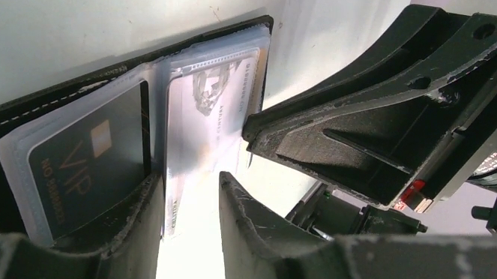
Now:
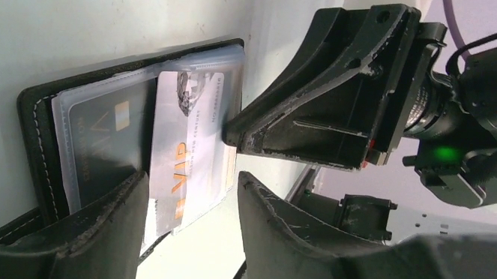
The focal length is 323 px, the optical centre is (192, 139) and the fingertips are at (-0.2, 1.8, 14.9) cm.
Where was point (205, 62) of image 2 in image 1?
[213, 56]
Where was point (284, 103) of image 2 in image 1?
[317, 110]
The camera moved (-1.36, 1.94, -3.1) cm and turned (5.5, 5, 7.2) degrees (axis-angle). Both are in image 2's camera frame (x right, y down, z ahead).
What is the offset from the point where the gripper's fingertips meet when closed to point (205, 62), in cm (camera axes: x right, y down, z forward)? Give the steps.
Same point in image 1: (213, 56)
Lens distortion: small
Corrected for the turn = (213, 56) rotated by (-5.5, -5, -7.2) degrees = (176, 88)
Parallax in x = 176 - 205 = -29 px
Pixels from centre = 176 - 192 = -16 px
Depth = (focal length * move right - pixels from centre * move ahead) / parallax = (323 * (-1.36) - (-16) * (-3.1)) / (-29) = (-439.28 - 49.6) / (-29) = -488.88 / (-29) = 16.9 cm
Right of the camera = (x - centre x) * depth / focal length = (205 - 192) * 16.9 / 323 = 0.7 cm
Down from the camera = (y - centre y) * depth / focal length = (62 - 139) * 16.9 / 323 = -4.0 cm
From the fingertips = (right, down, depth) - fingertips = (0.7, -4.0, 16.9) - (-0.2, 1.8, 14.9) = (0.9, -5.8, 2.0) cm
Between the fingers? no
